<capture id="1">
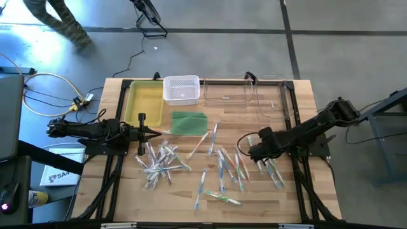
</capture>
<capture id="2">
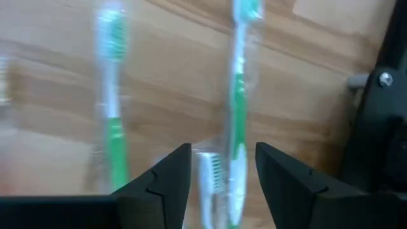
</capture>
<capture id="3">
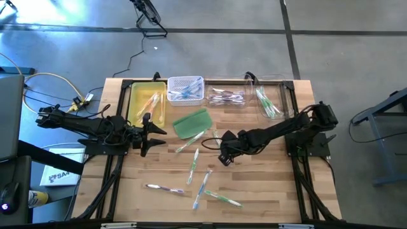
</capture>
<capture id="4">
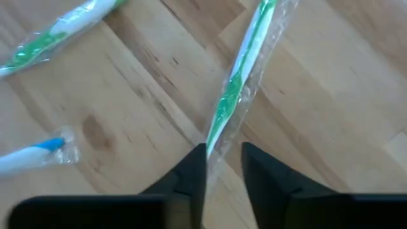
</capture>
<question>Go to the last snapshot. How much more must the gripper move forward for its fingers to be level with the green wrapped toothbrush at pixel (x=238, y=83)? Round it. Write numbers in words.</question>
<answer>five centimetres</answer>
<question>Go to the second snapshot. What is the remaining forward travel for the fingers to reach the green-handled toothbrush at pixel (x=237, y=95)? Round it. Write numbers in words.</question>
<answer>six centimetres</answer>
